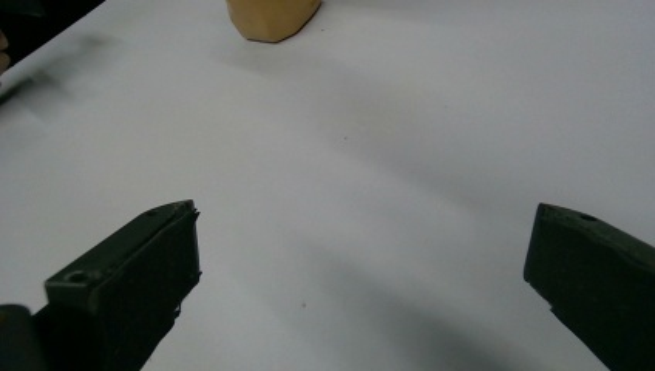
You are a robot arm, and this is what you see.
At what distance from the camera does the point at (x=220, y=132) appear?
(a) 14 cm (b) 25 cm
(b) 25 cm
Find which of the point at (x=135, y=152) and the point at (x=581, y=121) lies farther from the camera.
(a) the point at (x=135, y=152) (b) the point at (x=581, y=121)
(a) the point at (x=135, y=152)
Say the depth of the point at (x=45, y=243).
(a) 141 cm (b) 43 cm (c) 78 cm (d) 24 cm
(d) 24 cm
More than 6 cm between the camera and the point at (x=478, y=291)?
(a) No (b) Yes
(b) Yes
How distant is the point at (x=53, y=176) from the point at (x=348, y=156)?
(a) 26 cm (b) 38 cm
(a) 26 cm
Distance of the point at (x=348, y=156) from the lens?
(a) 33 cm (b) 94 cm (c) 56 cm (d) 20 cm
(d) 20 cm
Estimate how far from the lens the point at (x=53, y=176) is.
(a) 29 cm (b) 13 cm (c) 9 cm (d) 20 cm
(a) 29 cm
